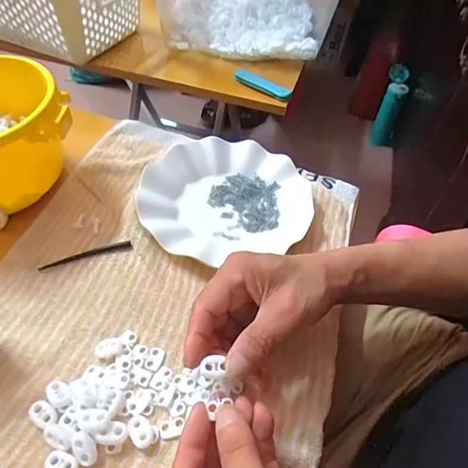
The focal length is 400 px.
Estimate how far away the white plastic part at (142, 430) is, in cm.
28.5
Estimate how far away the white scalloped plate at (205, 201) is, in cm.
43.3
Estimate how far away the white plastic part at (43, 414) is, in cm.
28.7
